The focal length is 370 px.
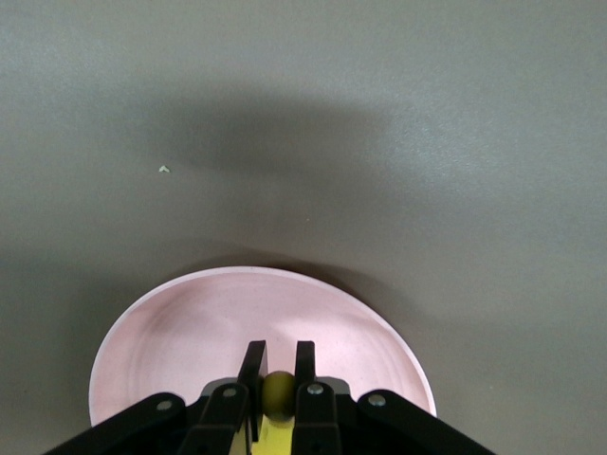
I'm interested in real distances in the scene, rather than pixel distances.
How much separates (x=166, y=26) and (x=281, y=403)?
0.592 feet

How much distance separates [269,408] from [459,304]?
0.122 meters

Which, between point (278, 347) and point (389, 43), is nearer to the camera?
point (389, 43)

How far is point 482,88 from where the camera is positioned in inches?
6.88

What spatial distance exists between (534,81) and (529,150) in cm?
3.2

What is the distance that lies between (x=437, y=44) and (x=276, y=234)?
123 millimetres

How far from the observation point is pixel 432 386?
21.5 centimetres

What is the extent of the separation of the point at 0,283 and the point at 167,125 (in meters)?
0.149

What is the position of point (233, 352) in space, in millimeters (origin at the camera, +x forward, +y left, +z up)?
(212, 42, -71)

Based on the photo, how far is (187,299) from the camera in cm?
20.0

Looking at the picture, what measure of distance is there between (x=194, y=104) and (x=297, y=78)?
5.4cm

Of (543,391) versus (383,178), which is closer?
(383,178)

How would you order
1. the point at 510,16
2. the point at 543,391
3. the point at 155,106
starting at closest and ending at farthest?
the point at 510,16
the point at 155,106
the point at 543,391

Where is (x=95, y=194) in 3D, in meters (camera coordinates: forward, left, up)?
(0.204, 0.118, 0.019)

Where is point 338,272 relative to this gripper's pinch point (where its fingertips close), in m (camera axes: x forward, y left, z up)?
(0.039, -0.029, 0.036)

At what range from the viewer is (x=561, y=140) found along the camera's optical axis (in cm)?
17.7

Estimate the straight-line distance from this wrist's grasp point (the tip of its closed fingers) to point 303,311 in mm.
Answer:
39

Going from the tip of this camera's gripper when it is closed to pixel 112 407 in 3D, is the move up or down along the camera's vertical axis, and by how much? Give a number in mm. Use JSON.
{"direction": "down", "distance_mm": 48}

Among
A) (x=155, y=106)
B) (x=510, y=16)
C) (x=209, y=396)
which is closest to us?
(x=209, y=396)

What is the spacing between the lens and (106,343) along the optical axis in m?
0.205

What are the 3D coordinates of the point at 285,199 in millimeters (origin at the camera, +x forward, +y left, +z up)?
(196, 11, 16)

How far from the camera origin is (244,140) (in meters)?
0.190

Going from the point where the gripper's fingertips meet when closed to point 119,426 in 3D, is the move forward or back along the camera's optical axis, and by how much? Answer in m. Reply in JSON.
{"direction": "back", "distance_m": 0.064}

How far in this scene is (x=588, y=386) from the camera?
0.207 m

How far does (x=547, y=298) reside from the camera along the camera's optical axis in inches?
7.74

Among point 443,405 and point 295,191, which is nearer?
point 295,191

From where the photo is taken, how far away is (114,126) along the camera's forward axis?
194mm
